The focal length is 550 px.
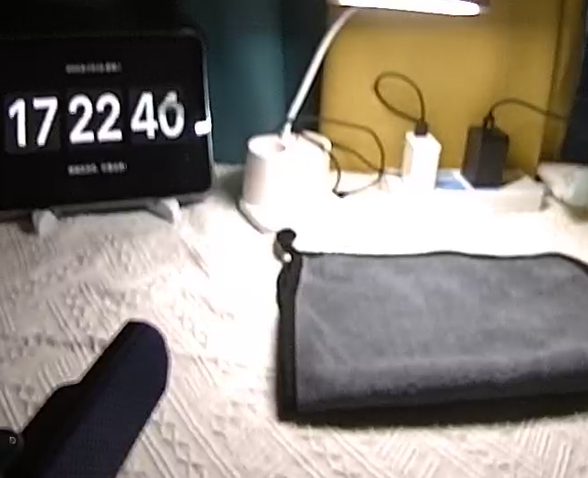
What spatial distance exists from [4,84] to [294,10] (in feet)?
1.101

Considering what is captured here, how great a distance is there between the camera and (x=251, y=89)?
62.1cm

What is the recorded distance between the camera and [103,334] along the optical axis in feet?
1.331

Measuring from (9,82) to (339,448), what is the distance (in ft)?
1.549

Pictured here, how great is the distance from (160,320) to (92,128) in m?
0.238

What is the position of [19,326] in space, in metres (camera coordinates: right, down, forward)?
(-0.222, 0.074, 0.398)

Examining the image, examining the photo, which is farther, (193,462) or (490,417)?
(490,417)

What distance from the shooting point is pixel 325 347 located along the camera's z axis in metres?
0.392

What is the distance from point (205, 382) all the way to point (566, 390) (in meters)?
0.257

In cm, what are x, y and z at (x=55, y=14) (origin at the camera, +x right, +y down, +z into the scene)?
(-28.7, -24.5, 55.6)

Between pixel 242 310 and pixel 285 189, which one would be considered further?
pixel 285 189

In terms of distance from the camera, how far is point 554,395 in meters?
0.366

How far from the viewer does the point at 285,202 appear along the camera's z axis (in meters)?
0.585

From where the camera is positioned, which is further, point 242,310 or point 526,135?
point 526,135

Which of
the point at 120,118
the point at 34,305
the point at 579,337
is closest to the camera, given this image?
the point at 579,337

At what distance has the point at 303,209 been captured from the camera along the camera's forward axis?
1.933 feet

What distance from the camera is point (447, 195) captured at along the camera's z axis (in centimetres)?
61.0

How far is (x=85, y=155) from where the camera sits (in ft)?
1.787

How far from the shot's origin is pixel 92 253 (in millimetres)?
495

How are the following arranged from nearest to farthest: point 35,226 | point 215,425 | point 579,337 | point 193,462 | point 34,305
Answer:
point 193,462, point 215,425, point 579,337, point 34,305, point 35,226

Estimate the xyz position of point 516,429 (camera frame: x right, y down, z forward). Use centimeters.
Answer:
(14.7, 13.5, 34.0)

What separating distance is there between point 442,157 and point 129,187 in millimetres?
377

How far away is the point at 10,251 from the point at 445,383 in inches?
16.02
